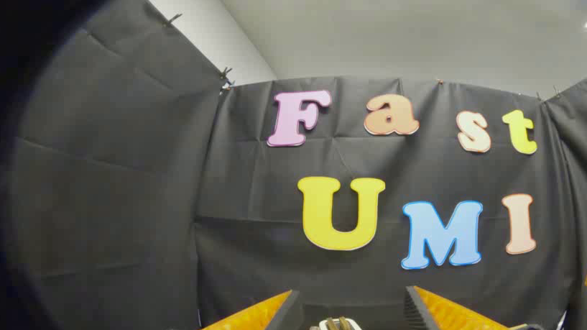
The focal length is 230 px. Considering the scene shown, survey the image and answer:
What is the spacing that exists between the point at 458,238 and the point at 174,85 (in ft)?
5.26

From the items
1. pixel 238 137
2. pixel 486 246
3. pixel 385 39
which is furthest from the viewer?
pixel 385 39

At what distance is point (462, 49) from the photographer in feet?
5.98

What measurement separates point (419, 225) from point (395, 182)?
0.24 meters

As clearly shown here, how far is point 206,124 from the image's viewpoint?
127.4 centimetres

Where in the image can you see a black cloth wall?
[107,203]

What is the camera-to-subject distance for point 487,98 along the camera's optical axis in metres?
0.90

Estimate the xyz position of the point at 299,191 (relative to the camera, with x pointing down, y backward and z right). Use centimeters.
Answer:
(13.5, -102.7, 2.8)

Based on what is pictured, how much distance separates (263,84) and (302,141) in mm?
554

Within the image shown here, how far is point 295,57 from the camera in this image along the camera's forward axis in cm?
287.0

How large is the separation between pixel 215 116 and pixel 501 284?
6.158 ft

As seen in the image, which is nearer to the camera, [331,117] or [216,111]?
[331,117]

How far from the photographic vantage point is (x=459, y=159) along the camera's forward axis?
0.85 m

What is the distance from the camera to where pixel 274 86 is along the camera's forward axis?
1326mm

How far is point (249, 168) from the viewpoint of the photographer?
1.15 m

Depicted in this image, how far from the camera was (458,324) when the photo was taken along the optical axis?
0.06 metres

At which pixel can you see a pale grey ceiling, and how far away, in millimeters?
(409, 23), 1841 millimeters

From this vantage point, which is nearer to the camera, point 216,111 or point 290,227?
point 290,227

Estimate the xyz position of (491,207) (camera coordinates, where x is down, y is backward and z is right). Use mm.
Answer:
(193, -725, 870)
